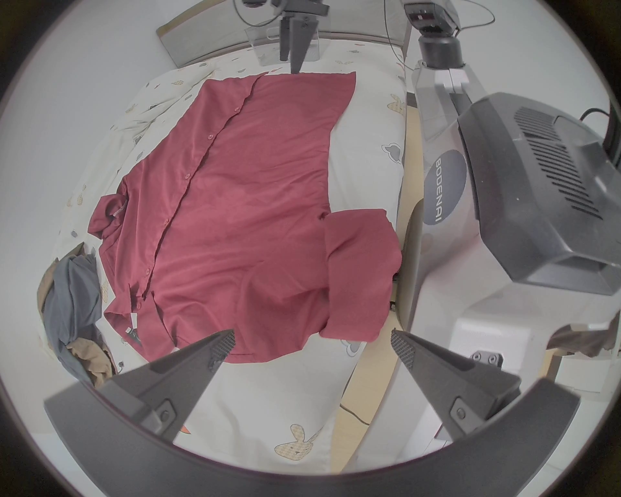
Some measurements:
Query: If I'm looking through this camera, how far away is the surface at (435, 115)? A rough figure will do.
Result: 16 centimeters.
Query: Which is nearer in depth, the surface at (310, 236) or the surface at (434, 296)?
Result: The surface at (434, 296).
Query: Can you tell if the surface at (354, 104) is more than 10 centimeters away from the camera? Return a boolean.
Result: True
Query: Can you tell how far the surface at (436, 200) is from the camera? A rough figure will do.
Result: 14 centimeters.
